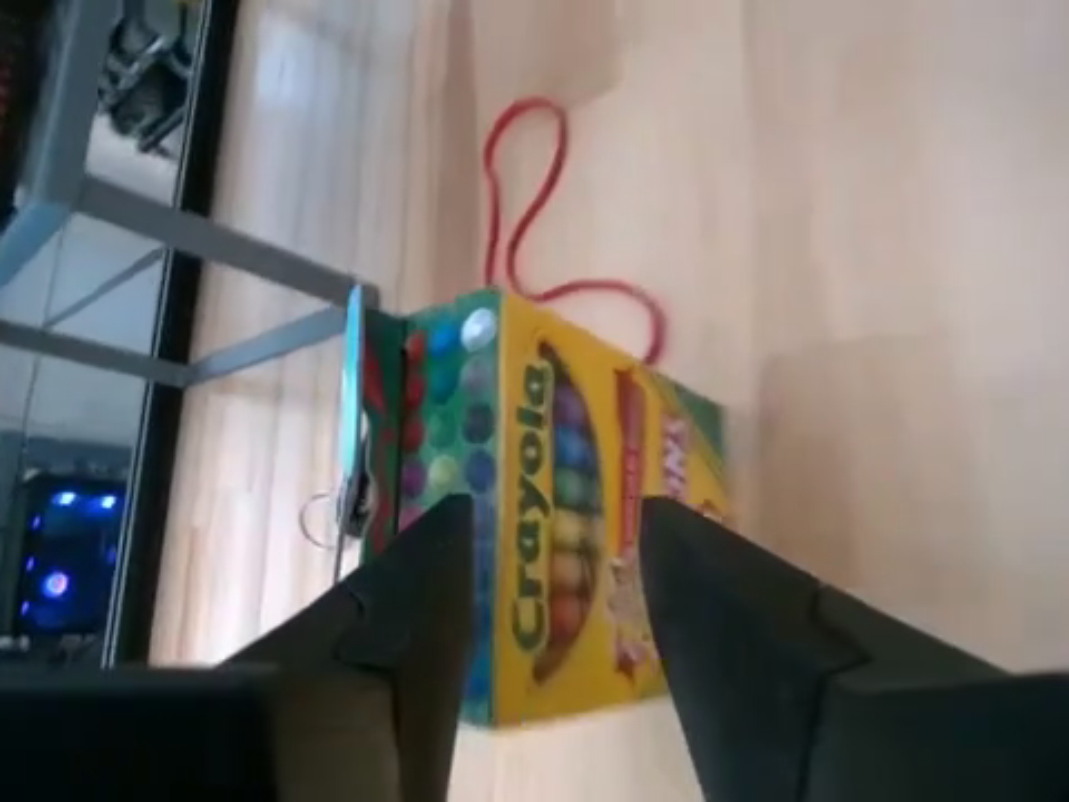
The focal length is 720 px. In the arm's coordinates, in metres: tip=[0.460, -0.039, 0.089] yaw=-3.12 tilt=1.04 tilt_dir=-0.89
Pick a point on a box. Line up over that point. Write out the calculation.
Box: pixel (551, 431)
Going straight down, the gripper lands at: (824, 593)
Offset right in the picture ≈ -0.008 m
Offset up in the picture ≈ 0.020 m
Picture right, in the arm's axes = (cos(yaw), sin(yaw)) = (cos(-3.12), sin(-3.12)) = (-1.000, -0.022)
Picture up, in the arm's axes = (-sin(yaw), cos(yaw)) = (0.022, -1.000)
Move = offset right × picture right + offset up × picture up = -0.008 × (-1.000, -0.022) + 0.020 × (0.022, -1.000) = (0.008, -0.020) m
Goal = tip + move = (0.460, -0.039) + (0.008, -0.020) = (0.468, -0.059) m
Length of the move = √(0.008² + (-0.020)²) = 0.022 m
Lined up already (within 0.02 m)? 0.022 ≥ 0.02, so no
